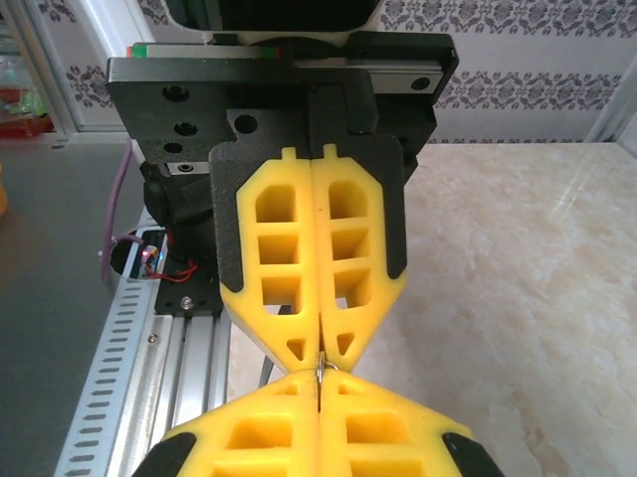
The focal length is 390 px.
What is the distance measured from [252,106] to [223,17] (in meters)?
0.025

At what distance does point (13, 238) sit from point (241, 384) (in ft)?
1.162

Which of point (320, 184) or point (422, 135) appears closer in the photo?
point (320, 184)

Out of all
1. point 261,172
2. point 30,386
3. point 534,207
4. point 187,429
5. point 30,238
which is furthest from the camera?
point 534,207

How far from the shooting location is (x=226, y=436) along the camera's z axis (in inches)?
2.57

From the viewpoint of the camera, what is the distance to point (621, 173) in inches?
26.29

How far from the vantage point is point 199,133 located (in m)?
0.119

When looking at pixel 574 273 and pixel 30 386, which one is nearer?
pixel 30 386

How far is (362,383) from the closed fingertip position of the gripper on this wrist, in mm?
15

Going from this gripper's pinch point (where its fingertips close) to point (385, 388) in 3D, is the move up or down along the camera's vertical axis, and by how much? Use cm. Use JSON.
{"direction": "down", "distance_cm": 10.4}

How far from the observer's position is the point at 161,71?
0.099m

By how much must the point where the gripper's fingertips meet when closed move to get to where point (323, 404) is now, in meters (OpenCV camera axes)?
(0.000, -0.005, -0.020)

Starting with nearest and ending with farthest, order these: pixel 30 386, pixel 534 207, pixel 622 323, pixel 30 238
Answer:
pixel 30 386 → pixel 622 323 → pixel 30 238 → pixel 534 207

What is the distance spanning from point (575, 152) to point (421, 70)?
0.742m

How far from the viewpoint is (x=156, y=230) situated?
0.510 meters

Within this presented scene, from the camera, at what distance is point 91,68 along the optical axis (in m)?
0.616

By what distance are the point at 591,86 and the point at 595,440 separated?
666mm

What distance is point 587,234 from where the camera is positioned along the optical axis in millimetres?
548

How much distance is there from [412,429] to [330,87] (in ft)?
0.280

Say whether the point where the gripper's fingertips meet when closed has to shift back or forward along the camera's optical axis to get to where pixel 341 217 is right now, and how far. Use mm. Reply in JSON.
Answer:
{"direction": "forward", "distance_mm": 22}

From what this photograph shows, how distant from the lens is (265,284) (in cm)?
10.3

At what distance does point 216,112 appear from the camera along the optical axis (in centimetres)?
11.1

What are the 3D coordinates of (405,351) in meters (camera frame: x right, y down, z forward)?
(0.089, 0.112, 0.402)

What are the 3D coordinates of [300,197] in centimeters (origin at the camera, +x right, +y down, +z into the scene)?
(-0.5, -1.2, 10.1)

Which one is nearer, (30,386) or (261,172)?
(261,172)

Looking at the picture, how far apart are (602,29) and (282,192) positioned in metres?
0.822

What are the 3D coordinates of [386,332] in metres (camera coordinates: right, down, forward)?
(0.072, 0.095, 0.416)
